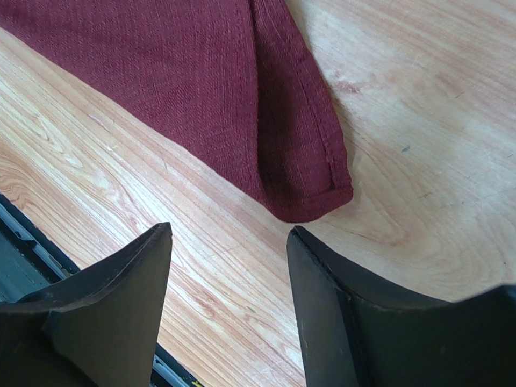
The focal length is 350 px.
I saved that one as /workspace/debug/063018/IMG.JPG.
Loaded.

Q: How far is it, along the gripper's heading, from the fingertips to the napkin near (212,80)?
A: 0.066 meters
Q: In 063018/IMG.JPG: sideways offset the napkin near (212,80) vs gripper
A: 0.007 meters to the left
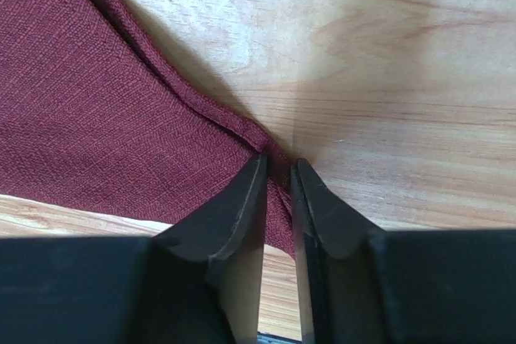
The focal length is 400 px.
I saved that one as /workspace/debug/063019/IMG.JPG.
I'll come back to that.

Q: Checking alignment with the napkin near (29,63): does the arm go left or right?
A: Left
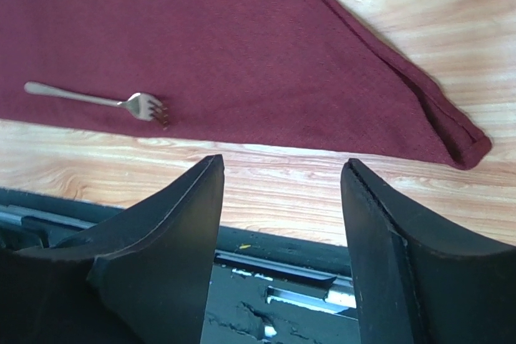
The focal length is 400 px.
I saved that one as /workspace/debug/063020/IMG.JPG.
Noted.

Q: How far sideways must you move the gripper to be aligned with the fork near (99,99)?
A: 0.171 meters to the left
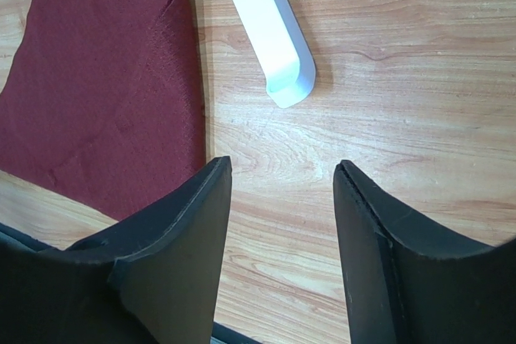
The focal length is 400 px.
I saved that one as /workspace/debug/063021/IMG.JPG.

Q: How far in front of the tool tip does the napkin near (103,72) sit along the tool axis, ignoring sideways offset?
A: 0.205 meters
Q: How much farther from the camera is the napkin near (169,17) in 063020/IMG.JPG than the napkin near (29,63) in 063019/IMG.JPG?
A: 0.165 meters
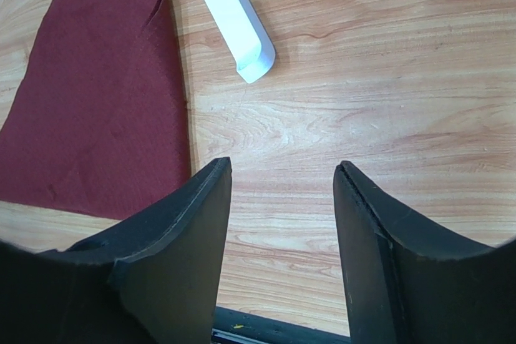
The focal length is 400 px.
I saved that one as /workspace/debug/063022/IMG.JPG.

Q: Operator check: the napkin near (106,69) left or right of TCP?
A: Left
